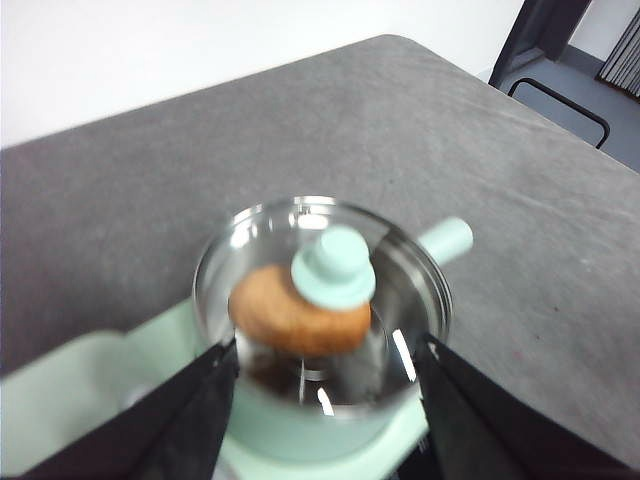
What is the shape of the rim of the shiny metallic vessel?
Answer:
The rim is circular.
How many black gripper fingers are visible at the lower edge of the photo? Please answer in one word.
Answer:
Two
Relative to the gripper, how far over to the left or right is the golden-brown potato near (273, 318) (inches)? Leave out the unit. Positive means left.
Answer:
+1.3
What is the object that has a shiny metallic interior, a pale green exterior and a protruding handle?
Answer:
It is a cooking pot.
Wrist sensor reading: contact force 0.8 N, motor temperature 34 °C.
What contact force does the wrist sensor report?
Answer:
0.8 N
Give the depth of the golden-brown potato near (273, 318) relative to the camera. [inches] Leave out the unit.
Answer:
10.7
